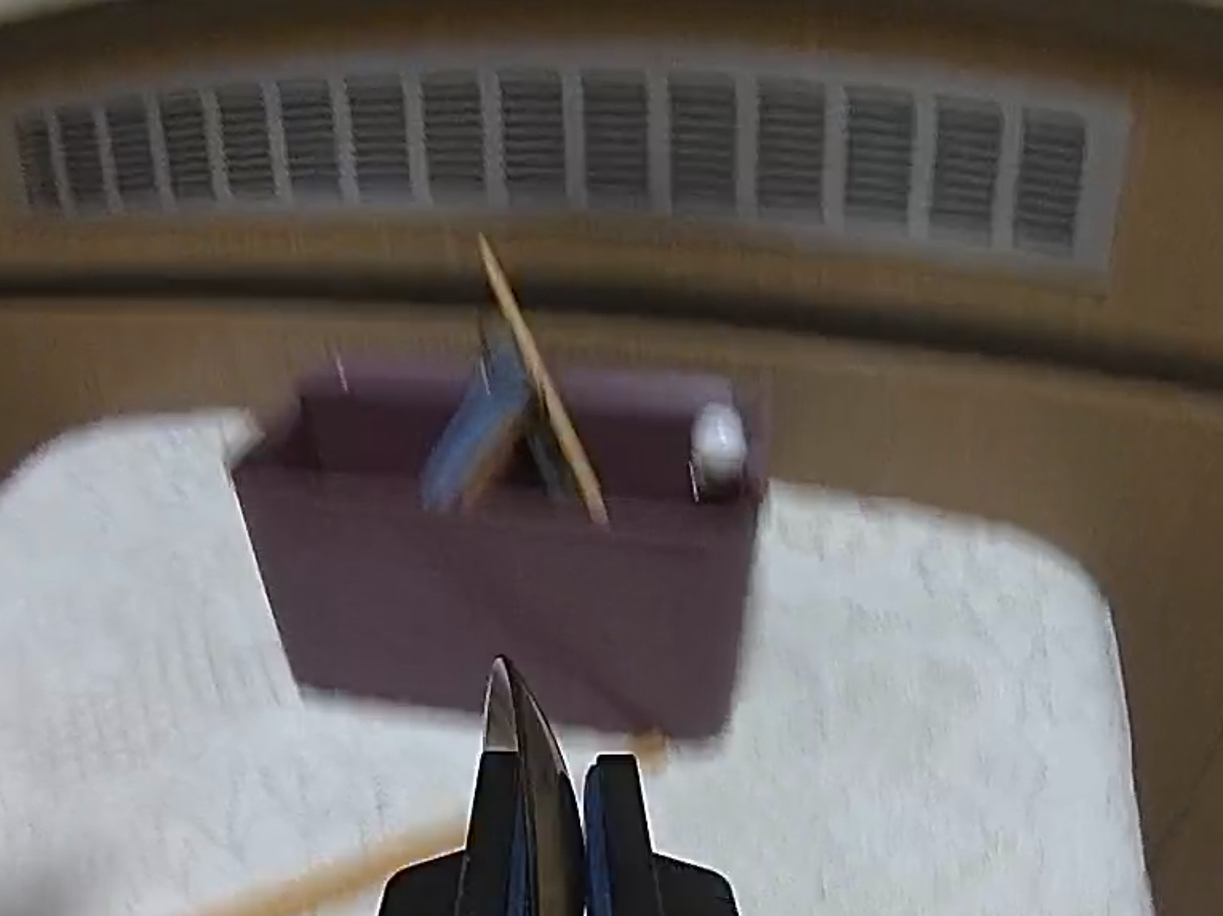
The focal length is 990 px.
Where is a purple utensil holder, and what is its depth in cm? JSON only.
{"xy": [389, 597], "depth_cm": 34.3}
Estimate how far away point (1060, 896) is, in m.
0.28
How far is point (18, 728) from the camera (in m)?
0.37
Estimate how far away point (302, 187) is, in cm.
45.4
